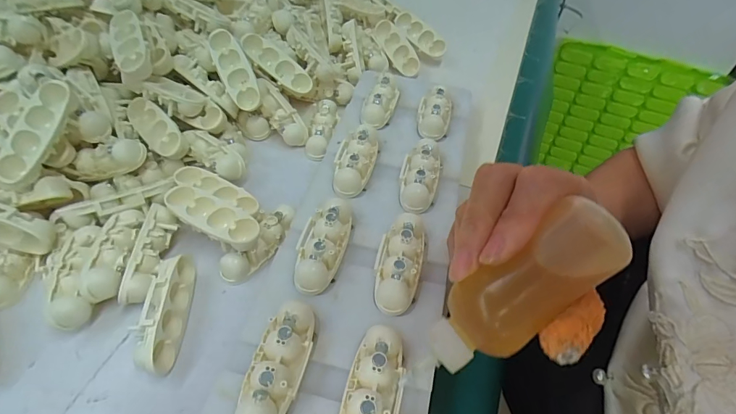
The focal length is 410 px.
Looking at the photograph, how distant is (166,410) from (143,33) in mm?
251

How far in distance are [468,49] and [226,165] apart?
0.293 m

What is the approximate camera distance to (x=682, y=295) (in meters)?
0.224

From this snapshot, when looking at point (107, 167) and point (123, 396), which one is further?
point (107, 167)

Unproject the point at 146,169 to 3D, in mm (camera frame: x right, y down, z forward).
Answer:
(-152, -26, 285)

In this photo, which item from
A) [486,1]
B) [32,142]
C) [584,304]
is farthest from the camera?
[486,1]

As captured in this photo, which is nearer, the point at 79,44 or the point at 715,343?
the point at 715,343

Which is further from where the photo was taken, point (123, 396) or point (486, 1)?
point (486, 1)

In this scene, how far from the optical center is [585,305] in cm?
15.5

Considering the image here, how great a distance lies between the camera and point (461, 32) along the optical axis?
45.4 centimetres

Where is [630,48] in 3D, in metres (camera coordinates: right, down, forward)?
(0.608, -0.366, 0.950)

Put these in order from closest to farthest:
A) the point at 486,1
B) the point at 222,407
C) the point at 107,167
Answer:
the point at 222,407 < the point at 107,167 < the point at 486,1

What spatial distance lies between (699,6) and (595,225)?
118.9 cm

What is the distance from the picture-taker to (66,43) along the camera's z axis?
29.5cm

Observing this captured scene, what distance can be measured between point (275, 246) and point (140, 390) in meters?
0.102

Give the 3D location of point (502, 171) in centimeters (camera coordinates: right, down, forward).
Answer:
(6.0, -1.6, 18.2)

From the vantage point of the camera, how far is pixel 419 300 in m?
0.226

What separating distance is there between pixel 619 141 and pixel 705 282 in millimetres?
985

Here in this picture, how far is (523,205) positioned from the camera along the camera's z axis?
168mm

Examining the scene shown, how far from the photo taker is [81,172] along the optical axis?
0.274m

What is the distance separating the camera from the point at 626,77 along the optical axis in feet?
3.214

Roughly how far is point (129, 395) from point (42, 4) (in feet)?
0.974

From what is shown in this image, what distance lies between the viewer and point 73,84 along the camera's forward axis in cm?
27.0
